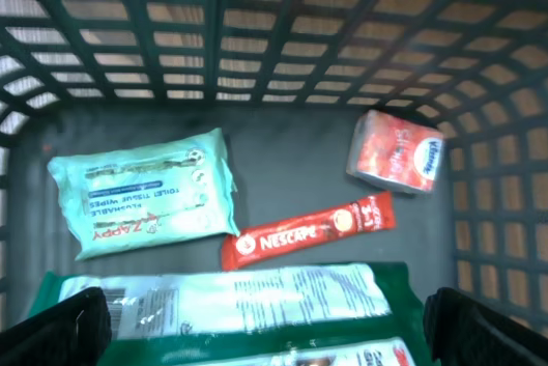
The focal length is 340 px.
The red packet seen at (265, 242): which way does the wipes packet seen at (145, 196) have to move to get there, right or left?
right
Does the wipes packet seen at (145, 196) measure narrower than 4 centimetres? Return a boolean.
false
